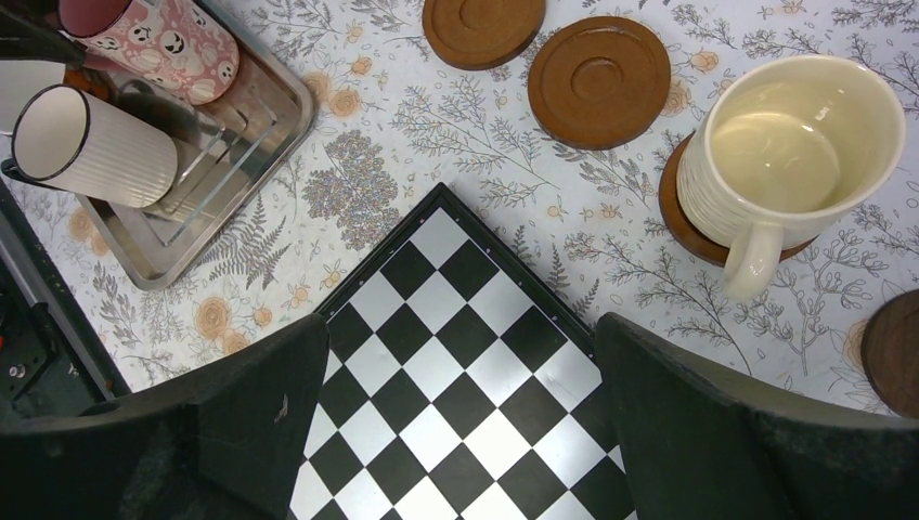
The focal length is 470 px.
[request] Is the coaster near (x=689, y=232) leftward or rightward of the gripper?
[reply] right
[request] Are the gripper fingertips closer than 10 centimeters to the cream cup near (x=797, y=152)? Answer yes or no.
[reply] no
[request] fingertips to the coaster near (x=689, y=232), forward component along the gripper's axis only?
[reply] 5.9 inches
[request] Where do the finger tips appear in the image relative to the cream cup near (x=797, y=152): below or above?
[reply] below
